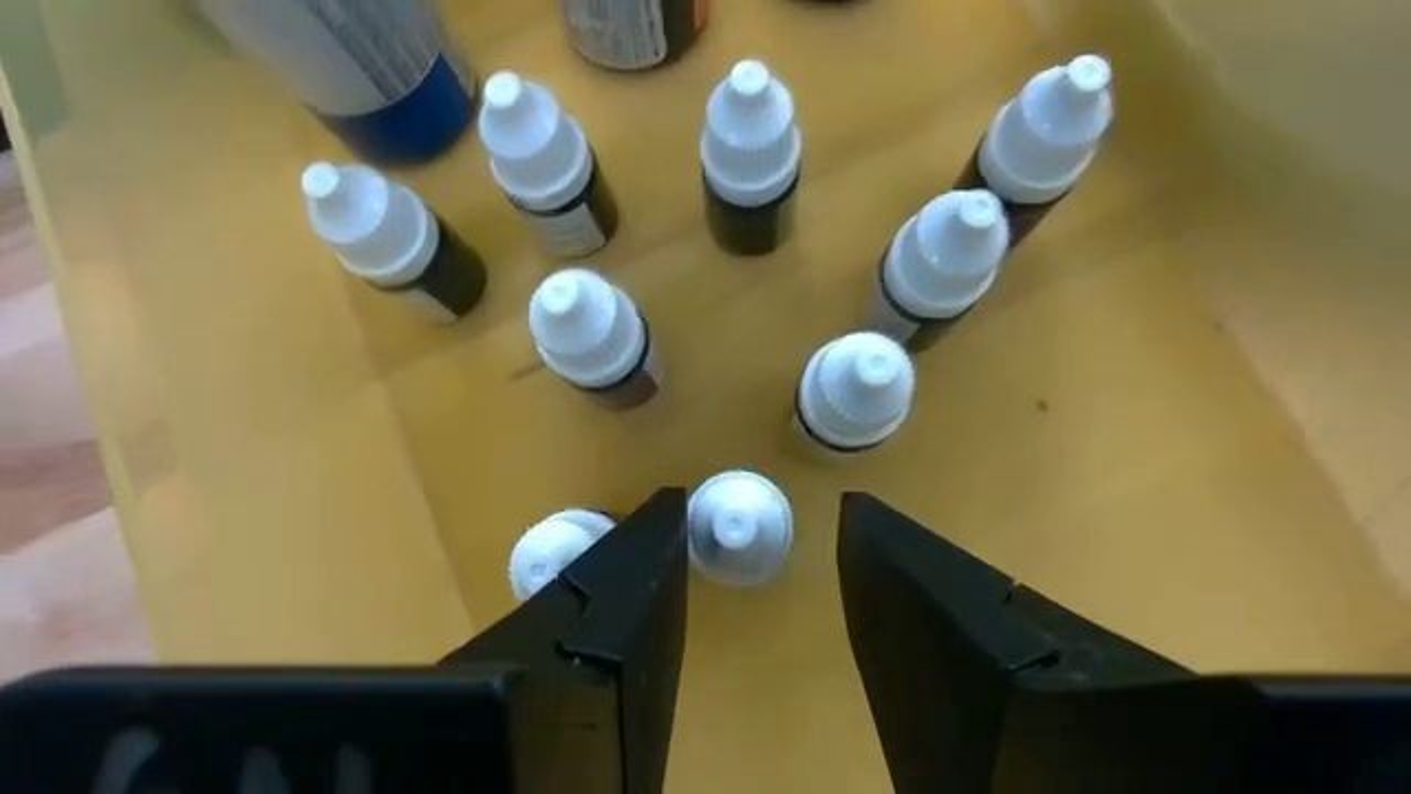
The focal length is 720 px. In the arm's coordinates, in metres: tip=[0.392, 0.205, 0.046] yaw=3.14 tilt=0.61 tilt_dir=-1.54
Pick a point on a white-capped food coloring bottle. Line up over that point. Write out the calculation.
White-capped food coloring bottle: pixel (739, 526)
Spot straight below the gripper: (776, 527)
Error right in the image ≈ -0.006 m
Error up in the image ≈ 0.000 m
Image right, in the arm's axes = (cos(yaw), sin(yaw)) = (cos(3.14), sin(3.14)) = (-1.000, 0.002)
Image up, in the arm's axes = (-sin(yaw), cos(yaw)) = (-0.002, -1.000)
Move = error right × image right + error up × image up = -0.006 × (-1.000, 0.002) + 0.000 × (-0.002, -1.000) = (0.006, 0.000) m
Goal = tip + move = (0.392, 0.205) + (0.006, 0.000) = (0.398, 0.205) m
Length of the move = √(0.006² + 0.000²) = 0.006 m
Lined up before moving (within 0.02 m)? 0.006 < 0.02, so yes
